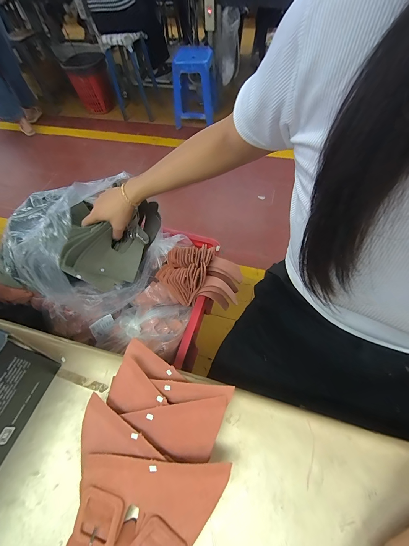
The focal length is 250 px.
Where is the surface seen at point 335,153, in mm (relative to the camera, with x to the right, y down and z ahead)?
(94, -86, 180)

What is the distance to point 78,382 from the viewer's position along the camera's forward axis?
34.8 cm

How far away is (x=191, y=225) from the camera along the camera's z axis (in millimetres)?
1575

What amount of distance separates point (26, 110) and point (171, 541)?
2929 millimetres

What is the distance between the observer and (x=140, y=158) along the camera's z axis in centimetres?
203.9

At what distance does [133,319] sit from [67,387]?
0.755 ft

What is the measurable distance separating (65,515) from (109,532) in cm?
6.2

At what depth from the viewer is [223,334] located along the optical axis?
114.4cm

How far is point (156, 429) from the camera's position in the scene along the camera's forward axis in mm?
283

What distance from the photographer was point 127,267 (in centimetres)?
54.7

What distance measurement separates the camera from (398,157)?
16.1 centimetres

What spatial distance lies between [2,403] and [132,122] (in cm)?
240.3

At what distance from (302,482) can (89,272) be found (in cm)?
46.8

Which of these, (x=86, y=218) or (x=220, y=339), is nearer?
(x=86, y=218)

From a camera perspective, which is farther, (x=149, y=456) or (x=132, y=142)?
(x=132, y=142)

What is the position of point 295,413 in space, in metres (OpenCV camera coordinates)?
(0.117, 0.181, 0.318)

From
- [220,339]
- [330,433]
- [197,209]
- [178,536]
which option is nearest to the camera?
[178,536]

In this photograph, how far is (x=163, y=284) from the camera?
0.599 m

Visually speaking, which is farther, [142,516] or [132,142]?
[132,142]

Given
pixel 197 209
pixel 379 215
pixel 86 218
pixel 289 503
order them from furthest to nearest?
pixel 197 209, pixel 86 218, pixel 289 503, pixel 379 215

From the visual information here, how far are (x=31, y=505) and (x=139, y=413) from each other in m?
0.157

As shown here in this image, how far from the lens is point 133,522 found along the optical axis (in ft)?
0.866

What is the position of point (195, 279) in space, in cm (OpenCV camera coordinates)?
(-2.2, 1.4, 58.3)
